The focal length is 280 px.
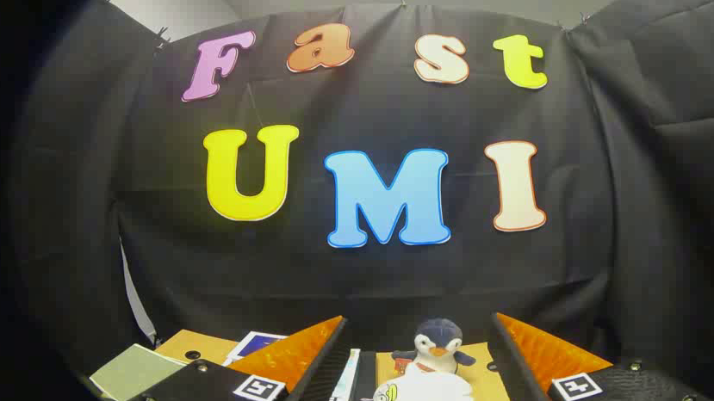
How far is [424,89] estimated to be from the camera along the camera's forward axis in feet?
2.56

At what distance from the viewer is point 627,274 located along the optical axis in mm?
500

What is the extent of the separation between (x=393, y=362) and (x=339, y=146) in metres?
0.71

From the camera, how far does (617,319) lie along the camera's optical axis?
495 mm

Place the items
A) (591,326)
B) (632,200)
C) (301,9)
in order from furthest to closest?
(301,9)
(591,326)
(632,200)

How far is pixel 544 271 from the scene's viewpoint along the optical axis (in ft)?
2.24

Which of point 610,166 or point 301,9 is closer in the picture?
point 610,166

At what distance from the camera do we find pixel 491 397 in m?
0.43

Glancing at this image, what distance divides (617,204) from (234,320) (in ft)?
4.28

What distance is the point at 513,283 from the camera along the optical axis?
0.70 m

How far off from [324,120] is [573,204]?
803mm

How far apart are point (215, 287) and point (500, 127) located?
108.2 centimetres

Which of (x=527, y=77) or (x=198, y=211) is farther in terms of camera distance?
(x=198, y=211)

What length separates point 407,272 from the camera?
0.76 meters

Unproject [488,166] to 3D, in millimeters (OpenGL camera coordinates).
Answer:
(368, 115, -732)

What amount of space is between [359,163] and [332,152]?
89 mm

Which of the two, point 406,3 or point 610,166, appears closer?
point 610,166

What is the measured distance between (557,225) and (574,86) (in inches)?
22.41

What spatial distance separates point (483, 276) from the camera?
72.3 centimetres

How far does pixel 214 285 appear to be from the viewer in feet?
2.74

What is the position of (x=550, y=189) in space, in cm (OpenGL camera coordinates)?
(55.8, 4.1, -68.4)

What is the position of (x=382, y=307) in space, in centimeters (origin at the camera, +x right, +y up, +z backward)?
(6.3, -35.6, -76.7)

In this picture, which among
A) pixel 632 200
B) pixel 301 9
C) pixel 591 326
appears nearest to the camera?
pixel 632 200
